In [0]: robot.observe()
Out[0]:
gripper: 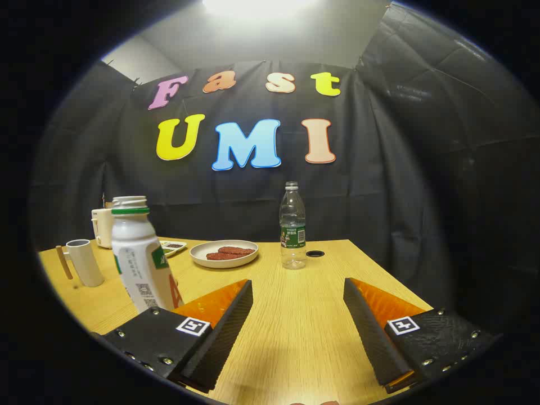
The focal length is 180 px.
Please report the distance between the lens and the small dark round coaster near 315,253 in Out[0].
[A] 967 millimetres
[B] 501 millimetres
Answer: [B] 501 millimetres
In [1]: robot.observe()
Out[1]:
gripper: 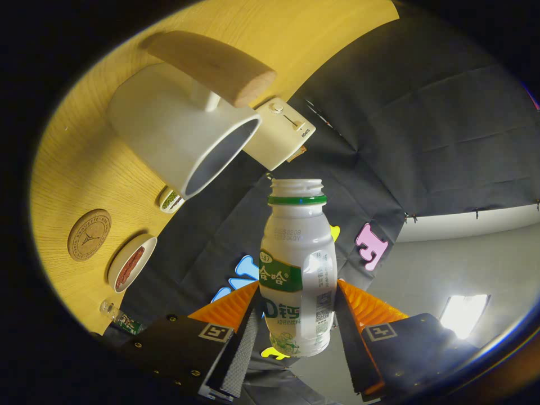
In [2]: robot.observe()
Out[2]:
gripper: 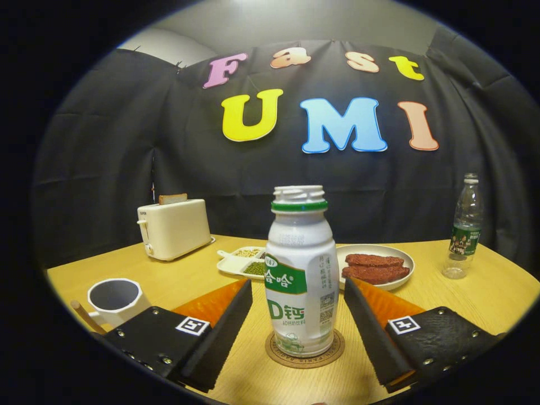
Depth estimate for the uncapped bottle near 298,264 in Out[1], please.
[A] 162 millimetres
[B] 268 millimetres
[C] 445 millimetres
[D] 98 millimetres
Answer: [D] 98 millimetres
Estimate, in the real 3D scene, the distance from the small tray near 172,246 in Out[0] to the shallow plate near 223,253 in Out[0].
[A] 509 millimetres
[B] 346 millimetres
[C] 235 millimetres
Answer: [C] 235 millimetres
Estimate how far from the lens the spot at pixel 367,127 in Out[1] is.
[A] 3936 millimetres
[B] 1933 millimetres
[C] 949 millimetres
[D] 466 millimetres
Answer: [C] 949 millimetres
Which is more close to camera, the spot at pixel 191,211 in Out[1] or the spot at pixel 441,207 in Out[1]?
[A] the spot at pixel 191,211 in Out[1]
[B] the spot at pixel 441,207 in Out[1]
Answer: [A] the spot at pixel 191,211 in Out[1]
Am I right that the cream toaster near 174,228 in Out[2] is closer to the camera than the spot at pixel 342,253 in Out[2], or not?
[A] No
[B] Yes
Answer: [A] No
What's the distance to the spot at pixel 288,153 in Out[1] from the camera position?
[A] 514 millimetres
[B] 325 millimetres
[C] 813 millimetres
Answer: [A] 514 millimetres
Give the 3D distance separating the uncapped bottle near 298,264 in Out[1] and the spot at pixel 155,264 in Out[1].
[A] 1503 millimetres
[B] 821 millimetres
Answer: [B] 821 millimetres
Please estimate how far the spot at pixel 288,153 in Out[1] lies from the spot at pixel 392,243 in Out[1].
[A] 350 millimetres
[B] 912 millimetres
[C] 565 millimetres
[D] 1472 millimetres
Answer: [D] 1472 millimetres
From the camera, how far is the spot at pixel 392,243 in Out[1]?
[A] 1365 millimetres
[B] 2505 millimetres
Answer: [A] 1365 millimetres
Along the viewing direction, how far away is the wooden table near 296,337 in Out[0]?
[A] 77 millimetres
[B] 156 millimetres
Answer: [B] 156 millimetres
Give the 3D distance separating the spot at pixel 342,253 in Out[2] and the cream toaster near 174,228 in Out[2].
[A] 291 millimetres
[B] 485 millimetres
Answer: [B] 485 millimetres
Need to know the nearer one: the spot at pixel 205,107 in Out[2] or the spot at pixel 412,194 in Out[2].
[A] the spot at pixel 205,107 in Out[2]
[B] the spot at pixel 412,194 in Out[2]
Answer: [B] the spot at pixel 412,194 in Out[2]
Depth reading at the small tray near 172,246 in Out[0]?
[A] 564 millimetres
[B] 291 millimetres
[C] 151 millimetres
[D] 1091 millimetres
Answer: [A] 564 millimetres
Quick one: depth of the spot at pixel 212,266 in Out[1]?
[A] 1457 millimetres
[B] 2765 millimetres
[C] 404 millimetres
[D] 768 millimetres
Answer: [D] 768 millimetres
